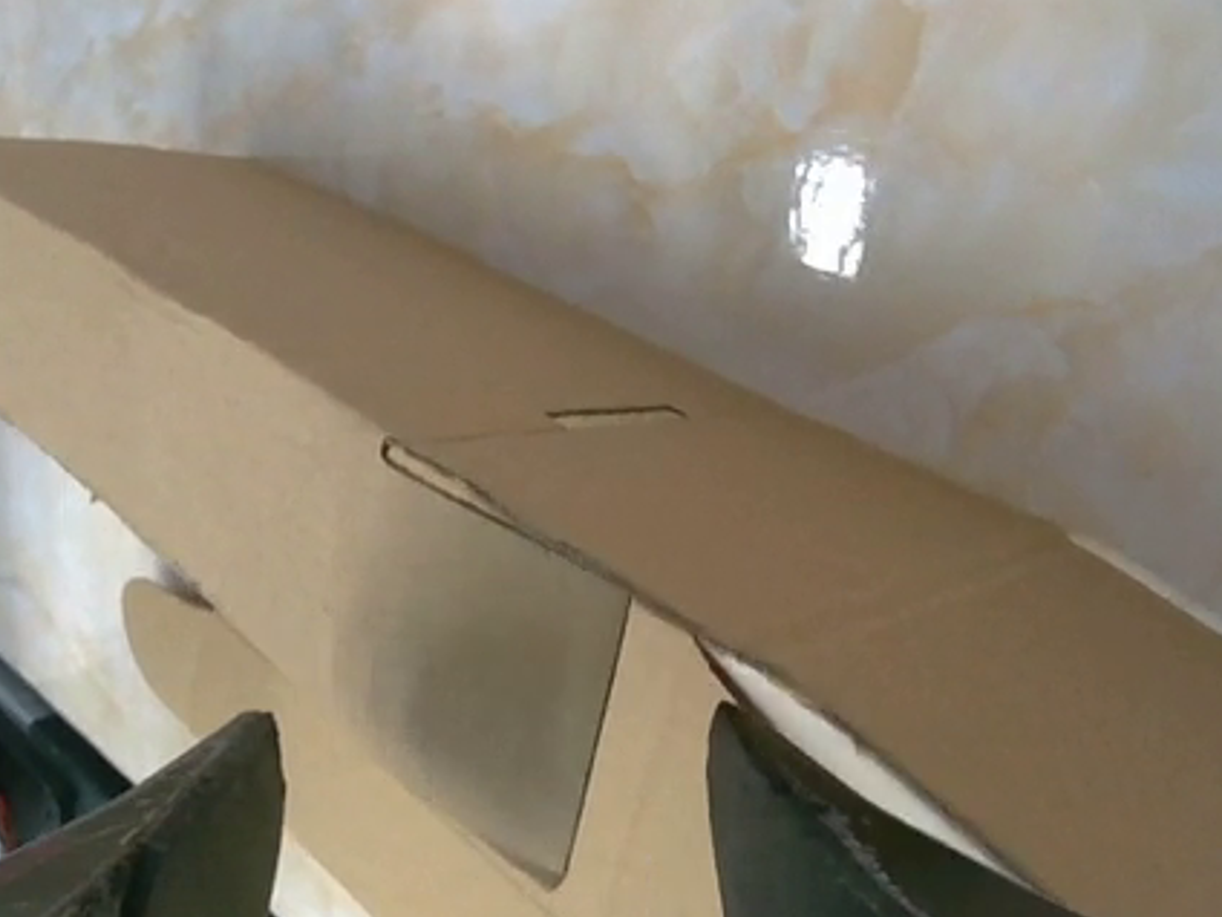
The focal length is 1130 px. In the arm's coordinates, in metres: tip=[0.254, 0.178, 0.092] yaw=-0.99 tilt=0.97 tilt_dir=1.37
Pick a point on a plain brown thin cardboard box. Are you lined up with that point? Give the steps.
Plain brown thin cardboard box: at (266, 367)
Spot straight below the gripper: (496, 733)
Gap right in the picture ≈ -0.038 m
Gap up in the picture ≈ 0.045 m
Picture right, in the arm's axes = (cos(yaw), sin(yaw)) = (cos(-0.99), sin(-0.99)) = (0.549, -0.836)
Picture up, in the arm's axes = (-sin(yaw), cos(yaw)) = (0.836, 0.549)
Move = gap right × picture right + gap up × picture up = -0.038 × (0.549, -0.836) + 0.045 × (0.836, 0.549) = (0.017, 0.056) m
Goal = tip + move = (0.254, 0.178) + (0.017, 0.056) = (0.271, 0.234) m
Distance to move = √(0.017² + 0.056²) = 0.059 m
Lined up (within 0.02 m)? 0.059 ≥ 0.02, so no
